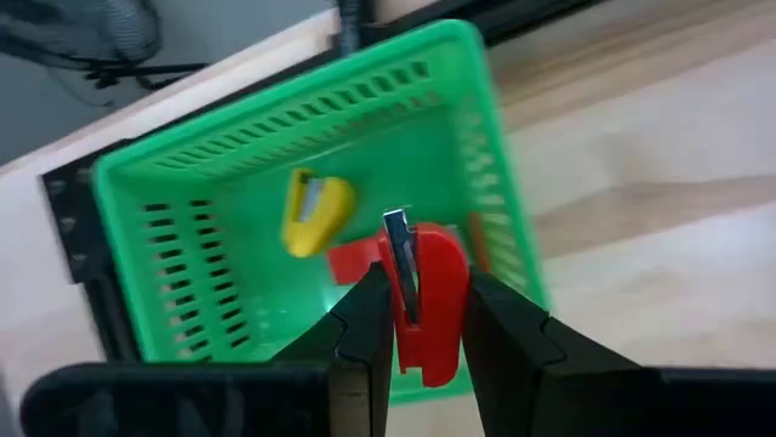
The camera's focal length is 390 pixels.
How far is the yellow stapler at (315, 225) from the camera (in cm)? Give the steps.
True span ≈ 3.5 cm
Edges: (308, 256), (326, 178)
Span in the image = √((326 − 308)² + (256 − 178)²) = 80 px
Distance from the camera = focal length × true span ÷ span in the image = 390 × 3.5 ÷ 80 = 17.1 cm
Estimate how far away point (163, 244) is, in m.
0.169
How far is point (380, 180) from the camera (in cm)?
18.3
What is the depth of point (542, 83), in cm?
16.4
